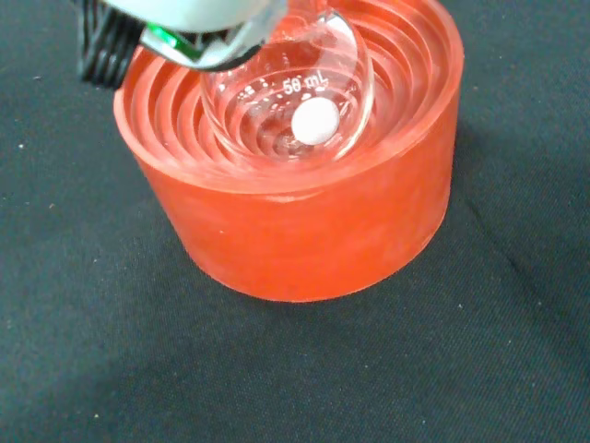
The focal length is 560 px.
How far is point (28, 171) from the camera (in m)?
0.220
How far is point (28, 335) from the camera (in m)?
0.172
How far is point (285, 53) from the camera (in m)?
0.148
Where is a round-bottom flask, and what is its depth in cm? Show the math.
Pixel: (298, 101)
Opposite edges: (231, 151), (362, 38)
Span in the image = sqrt((362 - 231)^2 + (151 - 38)^2) = 173 px
Actual span: about 4.7 cm
Depth = focal length * actual span / span in the image = 560 * 4.7 / 173 = 15.2 cm
